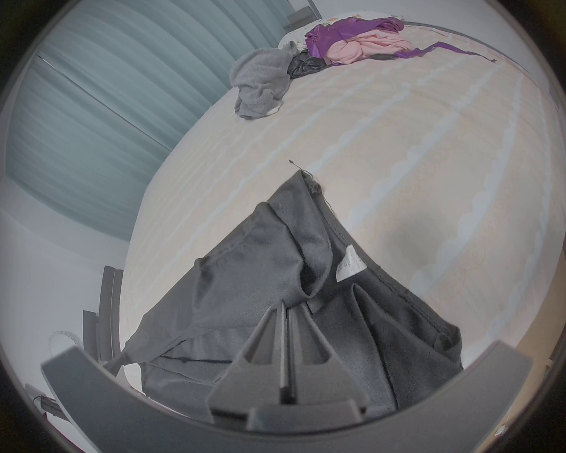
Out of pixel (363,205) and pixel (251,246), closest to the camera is pixel (363,205).
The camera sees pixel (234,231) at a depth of 177 millimetres.
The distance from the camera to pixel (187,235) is 266 millimetres.
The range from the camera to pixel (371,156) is 136 millimetres.
